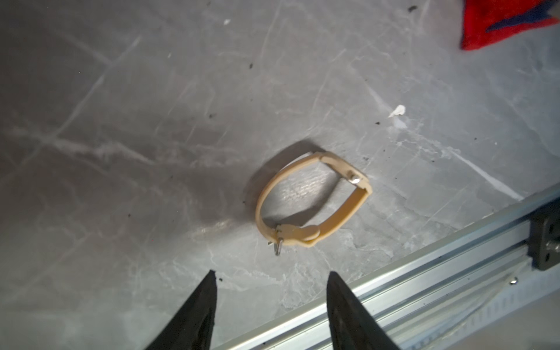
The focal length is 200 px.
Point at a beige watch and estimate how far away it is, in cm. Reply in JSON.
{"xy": [286, 235], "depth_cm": 13.2}
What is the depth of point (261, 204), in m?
0.14
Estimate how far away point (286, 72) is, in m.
0.12
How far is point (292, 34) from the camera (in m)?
0.12
